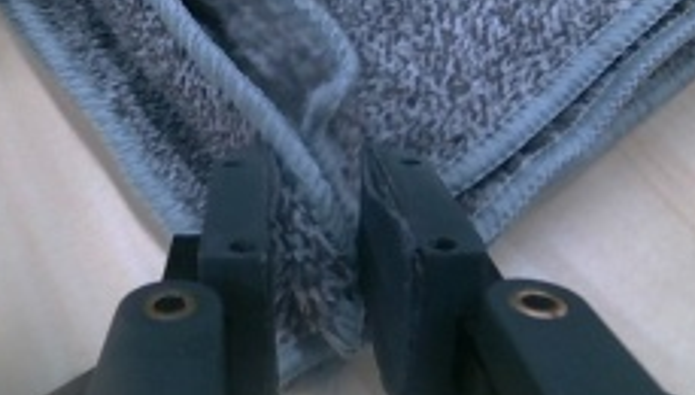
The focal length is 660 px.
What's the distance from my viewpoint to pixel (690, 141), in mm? roughly 138 millimetres
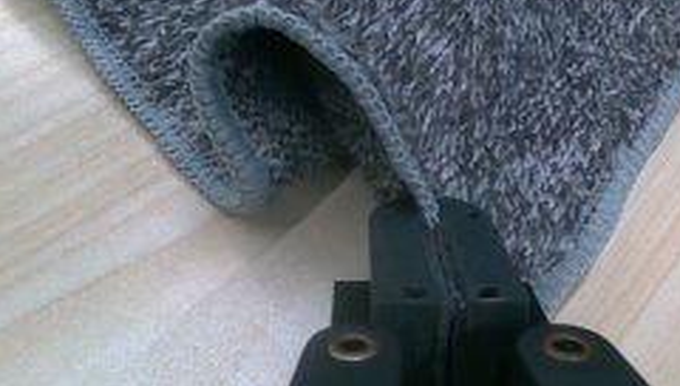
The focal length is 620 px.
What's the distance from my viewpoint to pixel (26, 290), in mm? roughly 104 millimetres
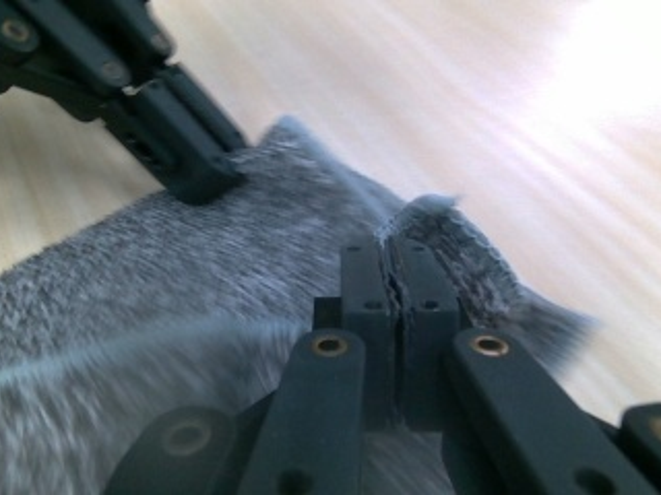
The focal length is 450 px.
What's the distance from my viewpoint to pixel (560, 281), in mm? roughly 147 millimetres
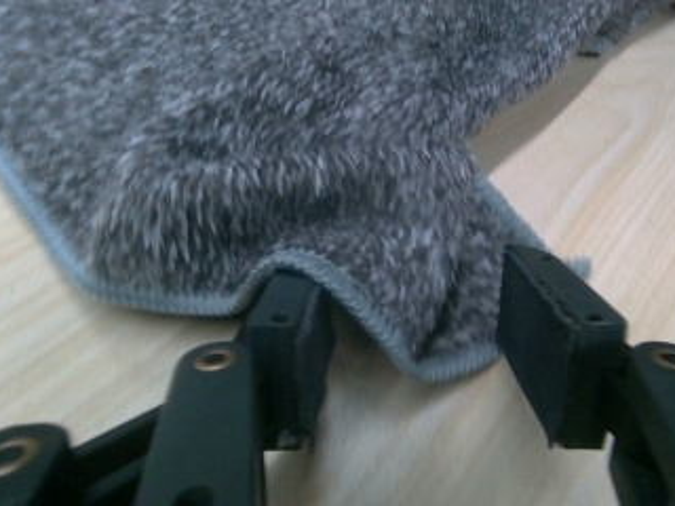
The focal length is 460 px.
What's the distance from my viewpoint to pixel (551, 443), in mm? roughly 72 millimetres
